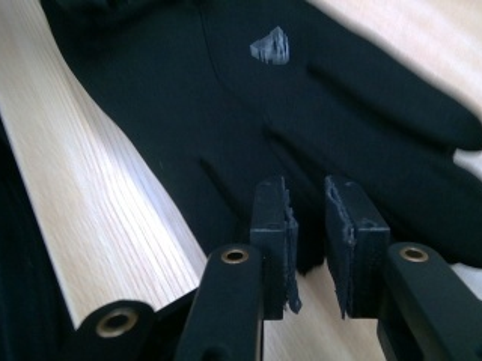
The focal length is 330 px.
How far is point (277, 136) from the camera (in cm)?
12.4
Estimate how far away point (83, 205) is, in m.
0.144
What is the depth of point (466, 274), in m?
0.096
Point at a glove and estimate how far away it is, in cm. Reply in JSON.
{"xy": [249, 94], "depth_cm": 13.7}
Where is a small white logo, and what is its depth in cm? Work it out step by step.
Position in the image: (270, 48)
Edge pixels: (250, 45), (288, 45)
Apparent size = 288 - 250 = 38 px
Actual size: about 1.8 cm
Distance from the camera = focal length * actual size / apparent size = 330 * 1.8 / 38 = 15.6 cm
